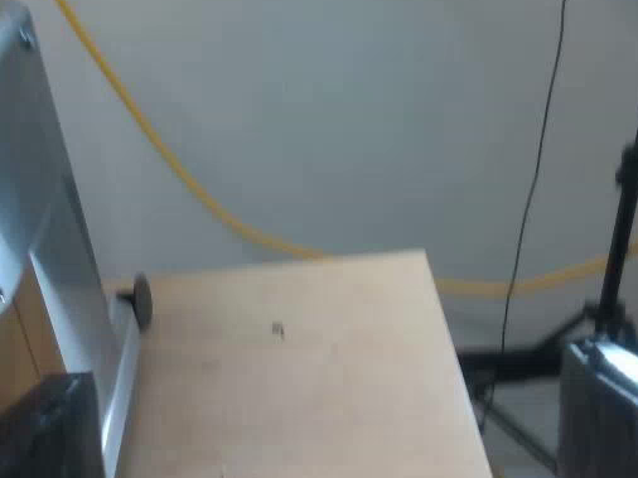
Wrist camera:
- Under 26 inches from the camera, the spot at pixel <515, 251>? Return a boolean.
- false
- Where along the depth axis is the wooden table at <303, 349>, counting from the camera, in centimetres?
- It's roughly 70.1 centimetres from the lens.
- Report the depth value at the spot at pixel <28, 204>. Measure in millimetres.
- 463 millimetres or so.
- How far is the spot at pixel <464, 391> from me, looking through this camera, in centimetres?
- That's 65.0 centimetres.
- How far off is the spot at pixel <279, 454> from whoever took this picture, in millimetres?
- Roughly 606 millimetres.
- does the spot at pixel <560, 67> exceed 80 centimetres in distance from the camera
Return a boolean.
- true
